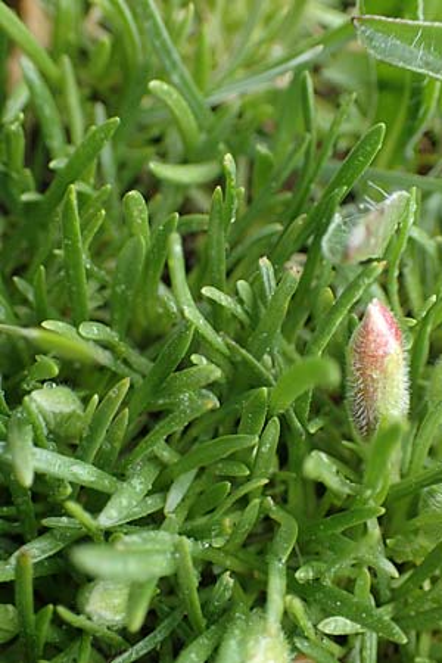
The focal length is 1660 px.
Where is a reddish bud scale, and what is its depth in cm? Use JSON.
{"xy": [377, 370], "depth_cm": 13.3}
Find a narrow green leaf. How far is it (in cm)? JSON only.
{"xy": [74, 258], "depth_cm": 13.8}
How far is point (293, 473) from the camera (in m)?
0.142
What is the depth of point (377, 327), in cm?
13.2
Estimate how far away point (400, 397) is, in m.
0.134
